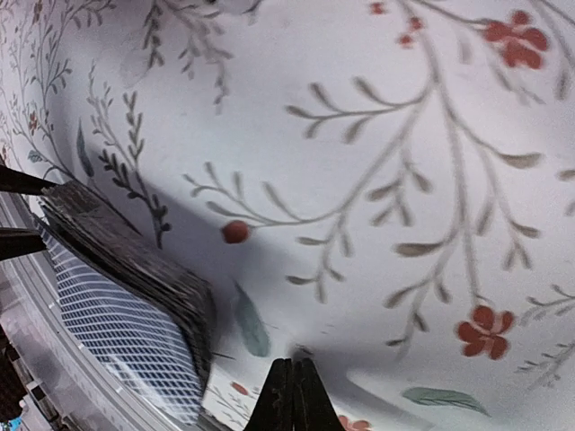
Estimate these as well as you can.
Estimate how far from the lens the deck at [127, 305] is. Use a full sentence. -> Along the camera's viewing axis, the deck at [127, 305] is 8.0 cm out.
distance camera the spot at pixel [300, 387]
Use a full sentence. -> By my estimate, the spot at pixel [300, 387] is 7.7 cm from the camera.
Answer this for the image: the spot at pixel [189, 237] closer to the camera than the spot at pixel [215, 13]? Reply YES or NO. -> NO
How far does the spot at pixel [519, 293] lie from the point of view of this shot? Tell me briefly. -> The spot at pixel [519, 293] sits 6.0 cm from the camera.
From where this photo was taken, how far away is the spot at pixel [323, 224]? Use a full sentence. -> The spot at pixel [323, 224] is at a depth of 7.8 cm.
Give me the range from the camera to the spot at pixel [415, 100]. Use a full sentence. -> The z-distance from the camera to the spot at pixel [415, 100] is 6.1 cm.
